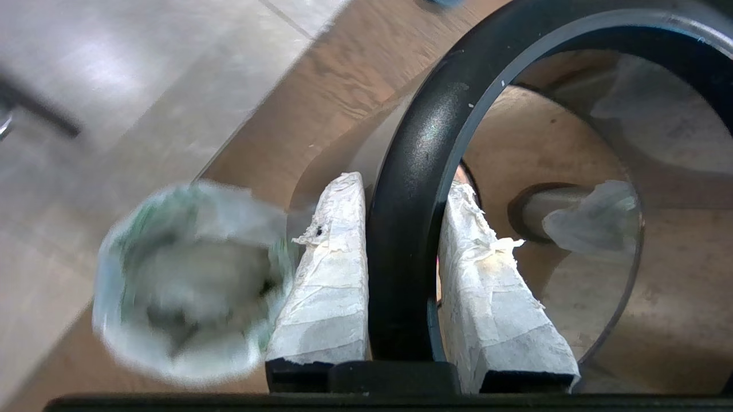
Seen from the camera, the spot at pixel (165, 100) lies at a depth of 73 centimetres.
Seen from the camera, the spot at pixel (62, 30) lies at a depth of 70 centimetres.
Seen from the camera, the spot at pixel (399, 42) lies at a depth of 91 centimetres.
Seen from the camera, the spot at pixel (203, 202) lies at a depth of 44 centimetres.
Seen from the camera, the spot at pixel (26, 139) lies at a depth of 64 centimetres.
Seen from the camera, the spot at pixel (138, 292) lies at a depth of 42 centimetres.
